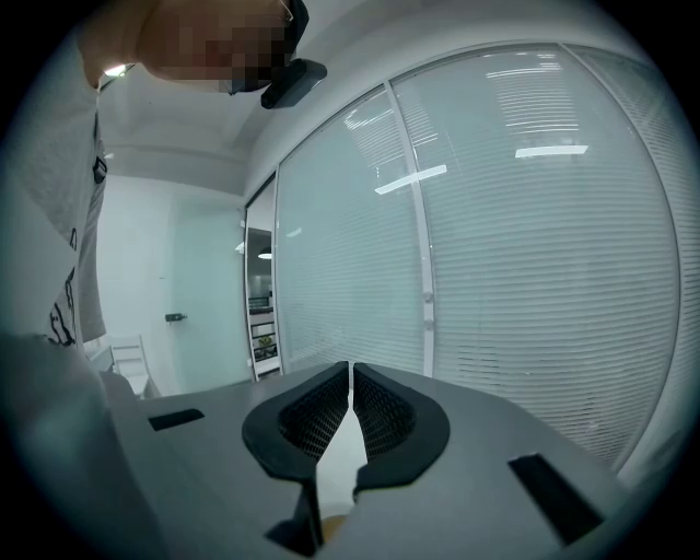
Depth comparison of the point at (x=456, y=173) and the point at (x=350, y=181): the farther is the point at (x=350, y=181).
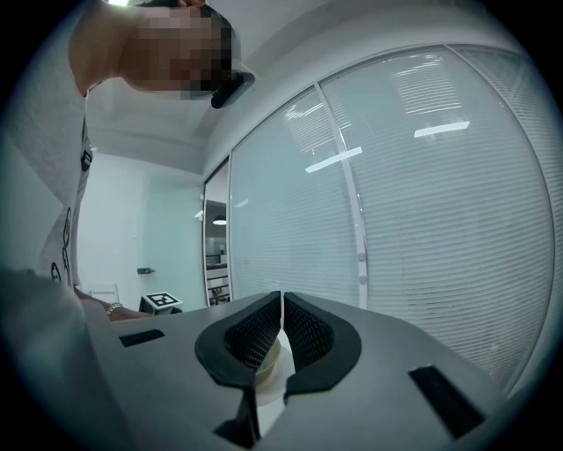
Depth comparison of the point at (x=356, y=179) and the point at (x=213, y=233): the farther is the point at (x=213, y=233).
